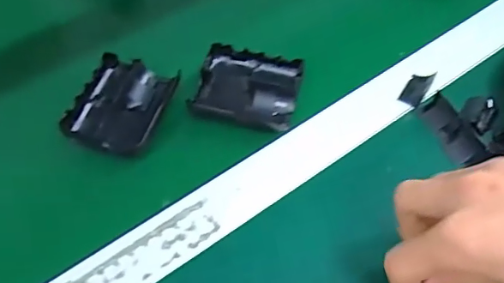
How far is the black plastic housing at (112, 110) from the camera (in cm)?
38.6
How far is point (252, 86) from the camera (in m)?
0.385
